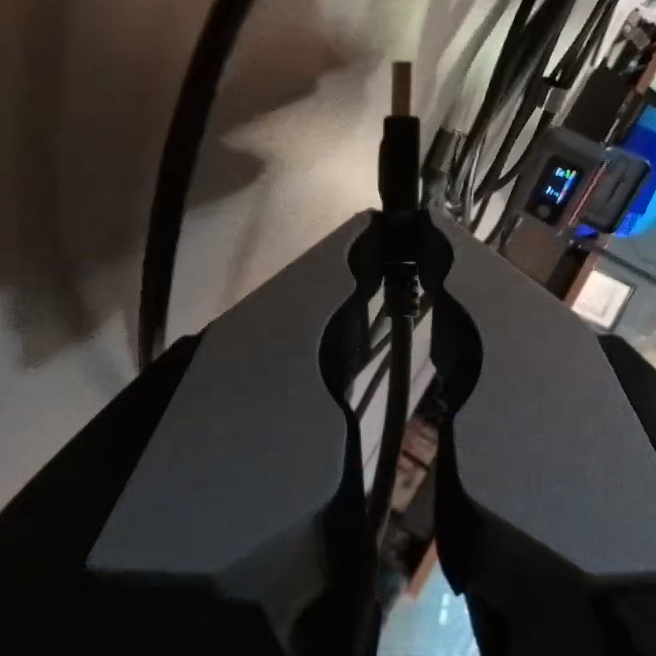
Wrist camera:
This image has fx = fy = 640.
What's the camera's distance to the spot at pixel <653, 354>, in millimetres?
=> Close to 3835 mm.
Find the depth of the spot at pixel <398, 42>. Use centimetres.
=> It's roughly 14 cm from the lens.
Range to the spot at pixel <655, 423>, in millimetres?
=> 78 mm.
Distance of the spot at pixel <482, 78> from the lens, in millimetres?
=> 227 mm, roughly.
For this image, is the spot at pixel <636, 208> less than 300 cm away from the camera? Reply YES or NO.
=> YES
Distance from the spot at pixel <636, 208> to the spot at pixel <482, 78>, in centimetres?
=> Roughly 185 cm.
